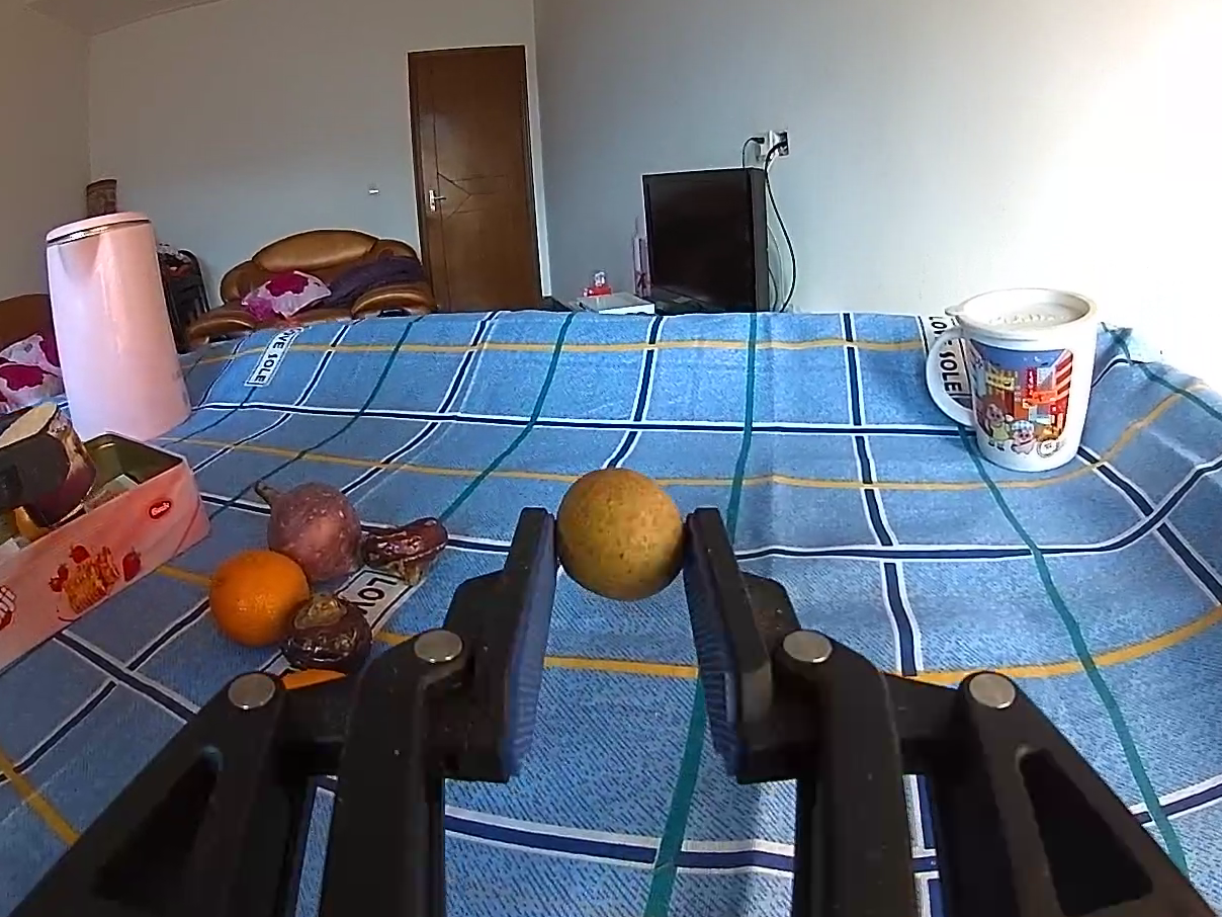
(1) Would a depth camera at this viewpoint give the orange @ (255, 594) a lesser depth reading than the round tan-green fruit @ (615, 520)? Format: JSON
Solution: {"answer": "no"}
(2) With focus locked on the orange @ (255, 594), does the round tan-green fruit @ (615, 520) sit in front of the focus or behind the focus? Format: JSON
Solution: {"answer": "in front of the focus"}
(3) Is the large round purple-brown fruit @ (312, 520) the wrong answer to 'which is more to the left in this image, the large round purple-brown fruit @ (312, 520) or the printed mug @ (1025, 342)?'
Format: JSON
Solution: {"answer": "no"}
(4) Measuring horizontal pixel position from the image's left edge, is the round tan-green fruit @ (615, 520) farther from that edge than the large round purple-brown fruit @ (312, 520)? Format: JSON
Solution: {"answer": "yes"}
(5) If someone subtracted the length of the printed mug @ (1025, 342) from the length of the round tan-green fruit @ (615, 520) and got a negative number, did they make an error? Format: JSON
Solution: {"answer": "no"}
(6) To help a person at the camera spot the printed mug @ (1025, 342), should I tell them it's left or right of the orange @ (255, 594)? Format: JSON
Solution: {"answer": "right"}
